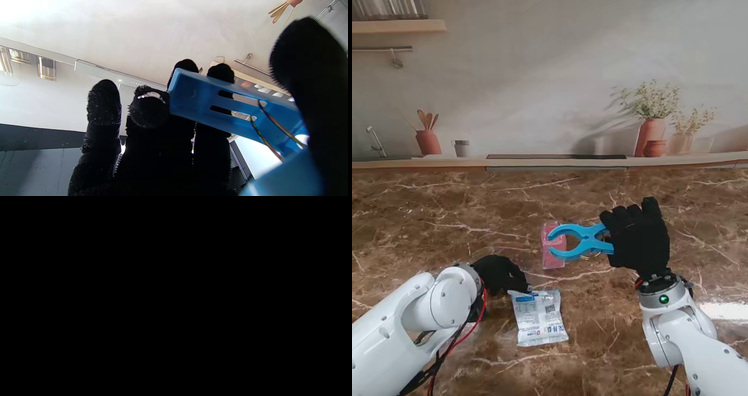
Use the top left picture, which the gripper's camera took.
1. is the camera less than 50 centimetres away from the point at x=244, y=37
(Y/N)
N
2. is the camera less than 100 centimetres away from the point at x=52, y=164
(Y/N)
N
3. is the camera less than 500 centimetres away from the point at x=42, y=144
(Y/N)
Y
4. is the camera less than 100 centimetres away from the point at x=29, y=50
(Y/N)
Y
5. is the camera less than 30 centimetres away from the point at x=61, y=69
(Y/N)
N
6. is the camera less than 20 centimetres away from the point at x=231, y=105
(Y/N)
Y
